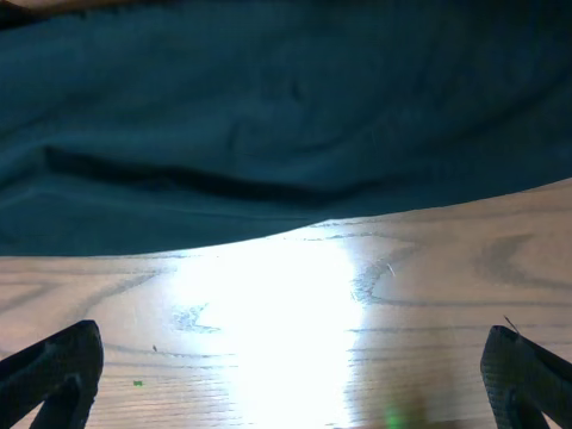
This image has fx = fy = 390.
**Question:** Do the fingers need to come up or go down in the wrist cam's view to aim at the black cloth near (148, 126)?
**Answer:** up

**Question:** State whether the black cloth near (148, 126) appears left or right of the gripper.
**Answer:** left

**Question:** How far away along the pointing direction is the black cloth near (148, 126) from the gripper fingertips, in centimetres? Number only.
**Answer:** 18.1

